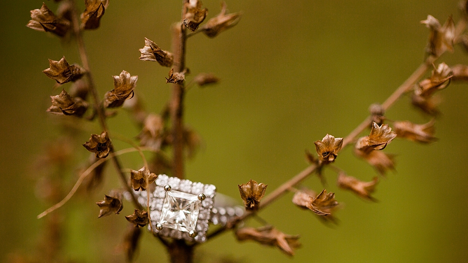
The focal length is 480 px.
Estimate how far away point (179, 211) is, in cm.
7.3
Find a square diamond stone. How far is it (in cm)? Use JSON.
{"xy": [180, 211], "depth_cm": 7.3}
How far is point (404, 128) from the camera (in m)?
0.08
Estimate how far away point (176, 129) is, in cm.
8.1
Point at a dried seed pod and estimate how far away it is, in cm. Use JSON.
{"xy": [63, 71], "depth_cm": 7.2}
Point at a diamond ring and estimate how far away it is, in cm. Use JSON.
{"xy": [185, 209], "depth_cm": 7.3}
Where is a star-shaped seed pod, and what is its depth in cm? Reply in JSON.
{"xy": [270, 238], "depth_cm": 7.8}
